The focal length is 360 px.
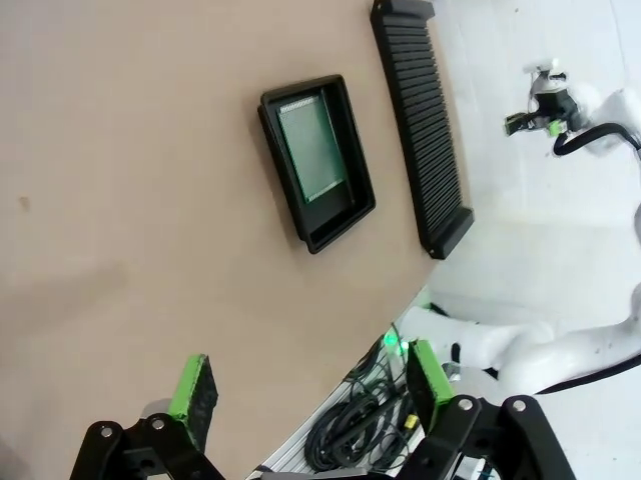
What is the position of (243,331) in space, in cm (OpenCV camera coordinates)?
(-8.4, 9.5, 38.3)

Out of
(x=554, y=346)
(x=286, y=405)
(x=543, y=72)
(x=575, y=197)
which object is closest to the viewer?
(x=286, y=405)

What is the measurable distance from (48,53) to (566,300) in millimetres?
2091

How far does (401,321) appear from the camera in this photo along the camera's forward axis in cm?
90.4

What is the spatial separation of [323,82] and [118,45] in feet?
0.768

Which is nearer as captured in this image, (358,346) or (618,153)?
(358,346)

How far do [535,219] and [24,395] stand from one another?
75.21 inches

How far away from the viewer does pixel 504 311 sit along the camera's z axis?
1.873m

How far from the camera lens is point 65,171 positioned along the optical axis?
23.4cm

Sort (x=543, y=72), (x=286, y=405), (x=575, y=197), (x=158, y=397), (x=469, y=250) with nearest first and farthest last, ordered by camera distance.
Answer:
(x=158, y=397) → (x=286, y=405) → (x=543, y=72) → (x=575, y=197) → (x=469, y=250)

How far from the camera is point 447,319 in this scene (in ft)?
2.881

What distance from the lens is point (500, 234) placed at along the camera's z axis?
1.739m

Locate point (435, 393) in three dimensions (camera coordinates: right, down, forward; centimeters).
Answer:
(3.5, 4.6, 10.2)

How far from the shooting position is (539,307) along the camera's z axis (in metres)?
1.708

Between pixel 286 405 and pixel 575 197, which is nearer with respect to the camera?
pixel 286 405

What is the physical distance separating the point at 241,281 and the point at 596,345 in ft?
2.464

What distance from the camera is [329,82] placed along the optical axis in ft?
1.330

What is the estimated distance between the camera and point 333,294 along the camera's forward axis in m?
0.490

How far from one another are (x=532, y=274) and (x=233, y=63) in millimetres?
1832

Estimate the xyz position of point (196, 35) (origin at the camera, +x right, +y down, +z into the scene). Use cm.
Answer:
(-12.2, -20.7, 30.2)

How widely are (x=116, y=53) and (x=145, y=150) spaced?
94 millimetres

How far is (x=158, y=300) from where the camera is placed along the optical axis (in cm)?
30.7

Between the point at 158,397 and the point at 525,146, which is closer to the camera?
the point at 158,397
